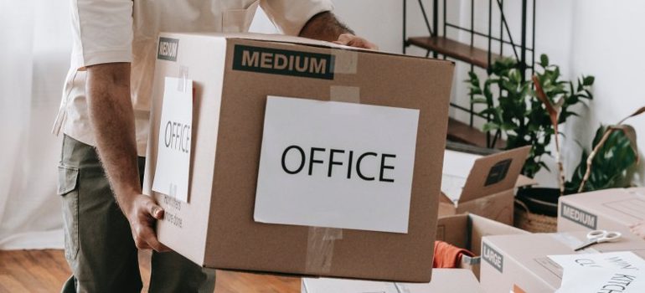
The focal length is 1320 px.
Input: Does the woven basket fall at a range of less than 32 ft from the camera? Write 1 for yes and 0 for no.
Output: 1
Input: Does the scissors fall at a range of less than 5 ft from the camera? Write 1 for yes and 0 for no.
Output: 0
Input: Does the brown cardboard box at pixel (x=239, y=156) fall at a range of less than 5 ft from the camera? Write 1 for yes and 0 for no.
Output: 0
Input: Does point (x=327, y=225) fall at a range of less than 4 ft from the camera? Write 1 for yes and 0 for no.
Output: 0
